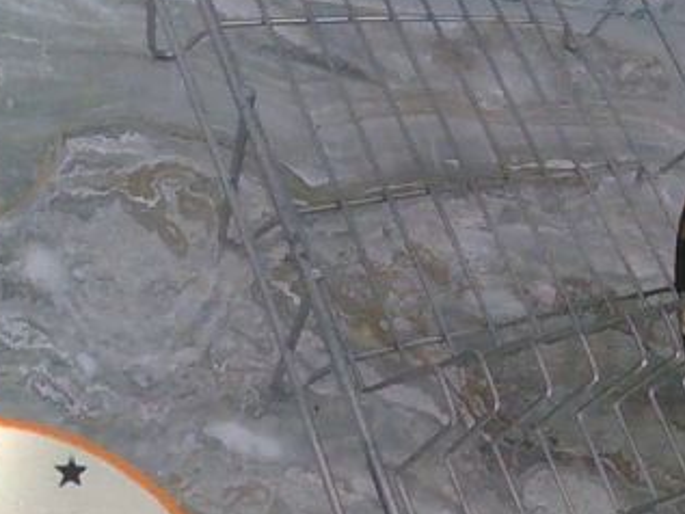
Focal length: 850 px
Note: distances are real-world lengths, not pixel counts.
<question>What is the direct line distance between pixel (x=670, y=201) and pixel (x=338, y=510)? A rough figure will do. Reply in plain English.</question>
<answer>I'd say 12 inches.</answer>
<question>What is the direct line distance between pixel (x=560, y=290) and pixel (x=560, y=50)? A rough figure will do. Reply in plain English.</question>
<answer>I'd say 7 inches.</answer>
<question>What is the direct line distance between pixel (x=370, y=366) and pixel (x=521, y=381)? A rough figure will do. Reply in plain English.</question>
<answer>I'd say 3 inches.</answer>
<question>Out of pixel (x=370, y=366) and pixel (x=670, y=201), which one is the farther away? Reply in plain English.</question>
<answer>That would be pixel (x=670, y=201).</answer>
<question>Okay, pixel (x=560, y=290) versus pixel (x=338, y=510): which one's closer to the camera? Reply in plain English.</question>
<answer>Going with pixel (x=338, y=510).</answer>
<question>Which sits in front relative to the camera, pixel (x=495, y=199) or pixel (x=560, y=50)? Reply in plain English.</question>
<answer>Pixel (x=495, y=199), it seems.</answer>
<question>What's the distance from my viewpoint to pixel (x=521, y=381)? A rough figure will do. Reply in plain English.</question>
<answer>Looks like 17 inches.</answer>
